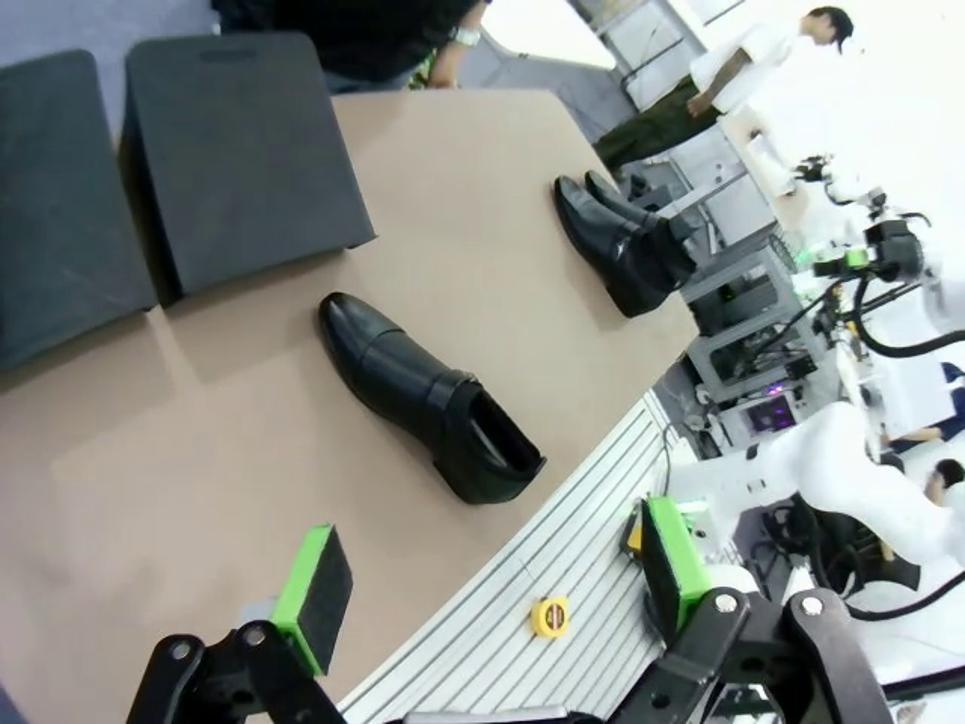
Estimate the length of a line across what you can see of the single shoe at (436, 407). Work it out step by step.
True size ~ 27.0 cm
Edges: (324, 298), (522, 490)
Apparent size = sqrt((522 - 324)**2 + (490 - 298)**2) = 276 px
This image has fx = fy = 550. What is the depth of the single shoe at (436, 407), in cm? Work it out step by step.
Depth = focal length * true size / apparent size = 550 * 27.0 / 276 = 53.8 cm
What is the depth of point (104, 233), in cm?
34.4
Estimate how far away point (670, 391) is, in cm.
264.7
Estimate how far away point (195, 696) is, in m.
0.08
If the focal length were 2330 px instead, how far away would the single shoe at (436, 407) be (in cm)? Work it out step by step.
Depth = focal length * true size / apparent size = 2330 * 27.0 / 276 = 227.9 cm
